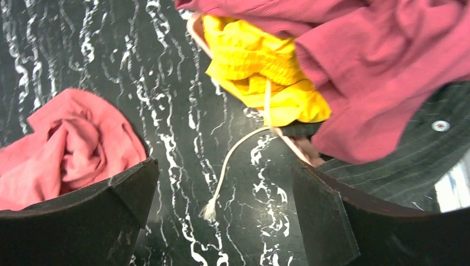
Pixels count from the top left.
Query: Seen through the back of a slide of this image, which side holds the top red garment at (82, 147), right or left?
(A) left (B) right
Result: B
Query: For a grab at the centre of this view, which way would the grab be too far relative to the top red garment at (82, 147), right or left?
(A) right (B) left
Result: A
